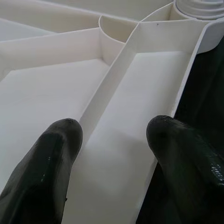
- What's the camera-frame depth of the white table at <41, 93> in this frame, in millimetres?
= 171
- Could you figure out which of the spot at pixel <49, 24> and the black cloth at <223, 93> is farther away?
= spot at pixel <49, 24>
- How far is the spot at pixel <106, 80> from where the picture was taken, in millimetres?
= 152
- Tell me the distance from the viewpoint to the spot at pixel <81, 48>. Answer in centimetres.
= 17.2
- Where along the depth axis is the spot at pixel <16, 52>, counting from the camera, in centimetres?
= 17.1
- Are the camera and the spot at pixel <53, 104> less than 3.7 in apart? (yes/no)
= no
